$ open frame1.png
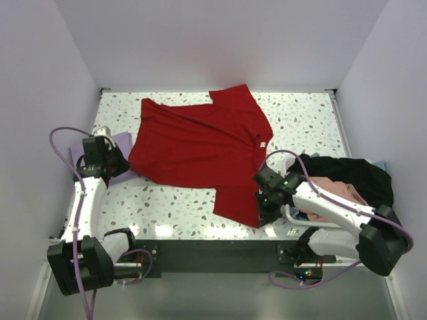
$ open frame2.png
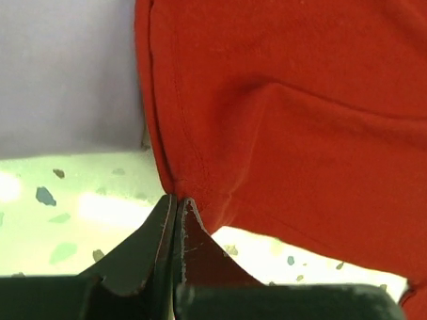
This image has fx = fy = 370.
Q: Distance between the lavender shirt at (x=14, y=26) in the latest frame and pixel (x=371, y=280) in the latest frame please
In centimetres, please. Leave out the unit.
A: 37.0
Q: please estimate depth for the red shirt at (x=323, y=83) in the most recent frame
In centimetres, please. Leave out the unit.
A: 30.3
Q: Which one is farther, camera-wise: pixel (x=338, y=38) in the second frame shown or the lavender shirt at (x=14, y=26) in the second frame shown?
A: pixel (x=338, y=38) in the second frame shown
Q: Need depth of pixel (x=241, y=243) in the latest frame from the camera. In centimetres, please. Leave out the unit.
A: 30.0
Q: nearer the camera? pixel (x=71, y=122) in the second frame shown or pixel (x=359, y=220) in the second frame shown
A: pixel (x=71, y=122) in the second frame shown
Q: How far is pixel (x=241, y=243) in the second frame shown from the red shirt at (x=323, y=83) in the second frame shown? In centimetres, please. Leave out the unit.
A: 14.7
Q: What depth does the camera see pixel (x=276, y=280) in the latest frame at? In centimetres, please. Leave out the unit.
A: 31.9
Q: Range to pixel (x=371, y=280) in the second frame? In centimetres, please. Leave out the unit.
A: 37.0
